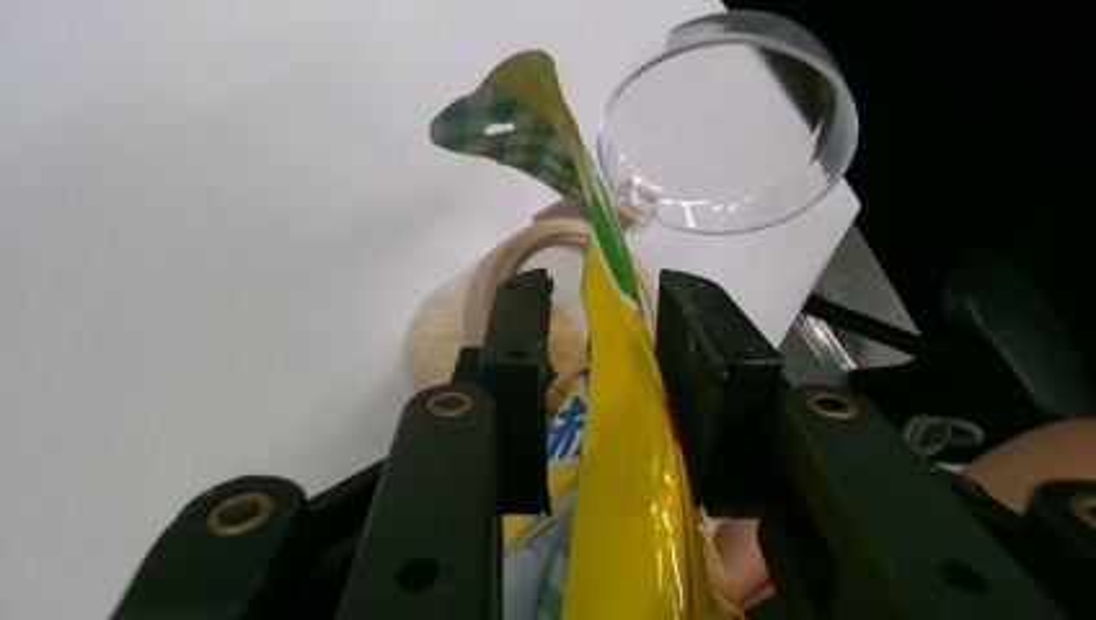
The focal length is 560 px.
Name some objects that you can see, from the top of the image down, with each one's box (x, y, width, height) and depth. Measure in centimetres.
- clear round lid: [597, 10, 261, 222], 20.6 cm
- black office chair: [804, 251, 292, 211], 35.9 cm

